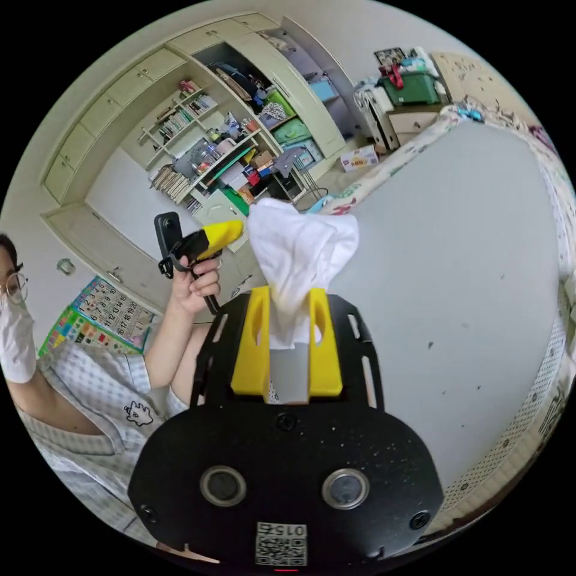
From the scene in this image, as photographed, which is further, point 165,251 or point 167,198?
point 167,198

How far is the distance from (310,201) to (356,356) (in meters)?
2.299

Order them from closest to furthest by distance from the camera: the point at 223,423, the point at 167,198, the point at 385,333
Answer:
the point at 223,423 → the point at 385,333 → the point at 167,198

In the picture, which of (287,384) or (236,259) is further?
(236,259)

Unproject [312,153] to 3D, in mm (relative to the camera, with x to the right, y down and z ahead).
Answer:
(385, -2157, 2115)

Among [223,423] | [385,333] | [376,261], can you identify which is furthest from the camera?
[376,261]

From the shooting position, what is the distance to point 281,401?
0.885ft

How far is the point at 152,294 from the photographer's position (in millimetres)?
2186

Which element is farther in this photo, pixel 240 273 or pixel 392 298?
pixel 240 273

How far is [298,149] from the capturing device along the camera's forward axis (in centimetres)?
146.1

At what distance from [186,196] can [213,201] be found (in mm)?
461

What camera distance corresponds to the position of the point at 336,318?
0.089 meters

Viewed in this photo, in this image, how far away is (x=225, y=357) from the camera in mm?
70

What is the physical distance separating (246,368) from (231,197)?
2.621 metres

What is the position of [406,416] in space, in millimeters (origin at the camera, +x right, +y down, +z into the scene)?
(158, 167, 153)

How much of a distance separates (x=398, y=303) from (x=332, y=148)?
9.682ft

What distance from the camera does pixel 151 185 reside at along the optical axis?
60.00 inches

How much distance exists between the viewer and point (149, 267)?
92.86 inches

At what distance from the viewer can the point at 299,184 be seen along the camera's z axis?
7.170 feet

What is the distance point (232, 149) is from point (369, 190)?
2.183 m

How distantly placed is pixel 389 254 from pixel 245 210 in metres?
2.495

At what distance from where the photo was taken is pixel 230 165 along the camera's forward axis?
1.910m

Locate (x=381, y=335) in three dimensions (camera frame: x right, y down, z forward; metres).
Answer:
(0.147, 0.070, 0.235)
